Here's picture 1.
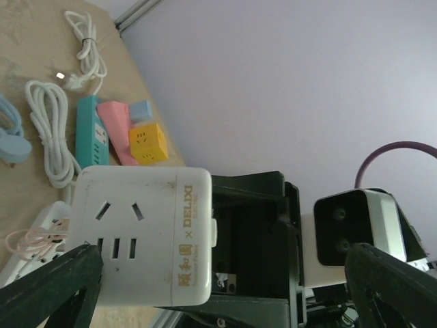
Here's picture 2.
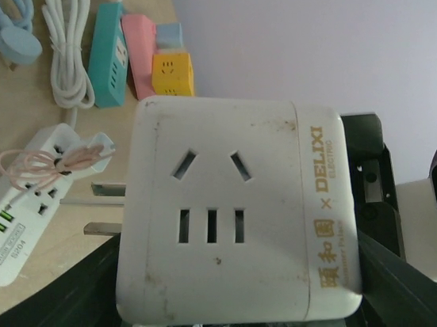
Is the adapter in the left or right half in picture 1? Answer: Left.
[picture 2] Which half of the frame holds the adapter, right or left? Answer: Left.
